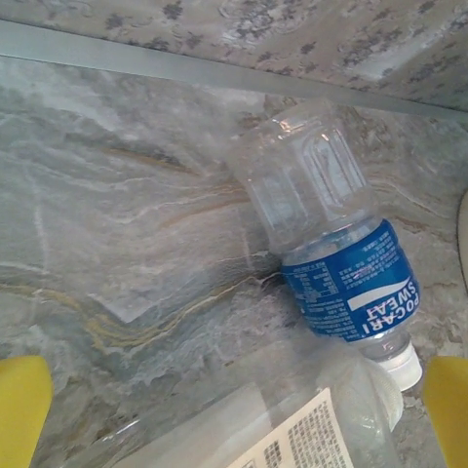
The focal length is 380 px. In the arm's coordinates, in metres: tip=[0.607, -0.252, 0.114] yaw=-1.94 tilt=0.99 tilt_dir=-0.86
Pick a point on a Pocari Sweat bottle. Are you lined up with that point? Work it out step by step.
Pocari Sweat bottle: pixel (333, 244)
Going straight down, the gripper lands at: (116, 381)
Gap right in the image ≈ 0.082 m
Gap up in the image ≈ 0.062 m
Image right, in the arm's axes = (cos(yaw), sin(yaw)) = (cos(-1.94), sin(-1.94)) = (-0.361, -0.933)
Image up, in the arm's axes = (-sin(yaw), cos(yaw)) = (0.933, -0.361)
Move = gap right × image right + gap up × image up = 0.082 × (-0.361, -0.933) + 0.062 × (0.933, -0.361) = (0.028, -0.099) m
Target = tip + move = (0.607, -0.252) + (0.028, -0.099) = (0.635, -0.351) m
Distance to move = √(0.028² + (-0.099)²) = 0.103 m
Lined up (within 0.02 m)? 0.103 ≥ 0.02, so no
